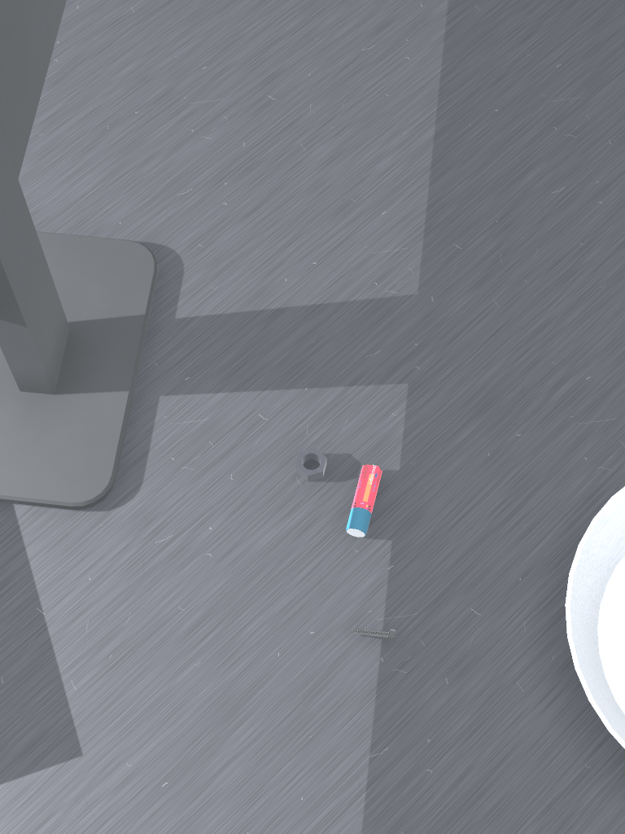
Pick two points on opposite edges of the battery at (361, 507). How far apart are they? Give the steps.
Real size ≈ 5.2 cm
Opposite edges: (354, 536), (373, 464)
Size in the image = √((373 − 354)² + (536 − 464)²) = 74 px
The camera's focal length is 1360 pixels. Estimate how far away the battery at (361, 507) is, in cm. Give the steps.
Depth = focal length × real size ÷ size in the image = 1360 × 5.2 ÷ 74 = 95.6 cm
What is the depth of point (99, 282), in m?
1.01
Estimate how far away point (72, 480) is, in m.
0.94
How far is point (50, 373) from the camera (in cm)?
95.2
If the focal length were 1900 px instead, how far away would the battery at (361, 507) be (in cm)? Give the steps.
Depth = focal length × real size ÷ size in the image = 1900 × 5.2 ÷ 74 = 133.5 cm
